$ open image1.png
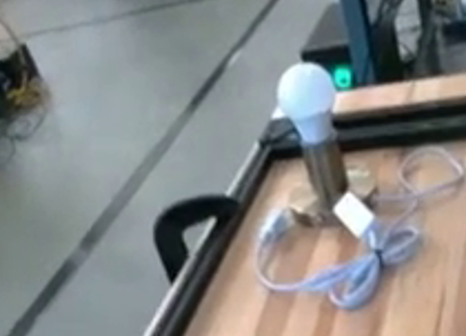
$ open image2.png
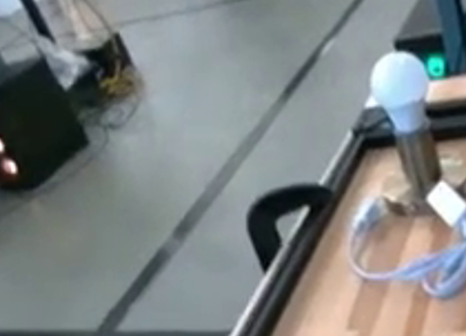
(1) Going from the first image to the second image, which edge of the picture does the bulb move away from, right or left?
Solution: left
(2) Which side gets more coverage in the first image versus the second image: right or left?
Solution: right
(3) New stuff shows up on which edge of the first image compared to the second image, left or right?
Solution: right
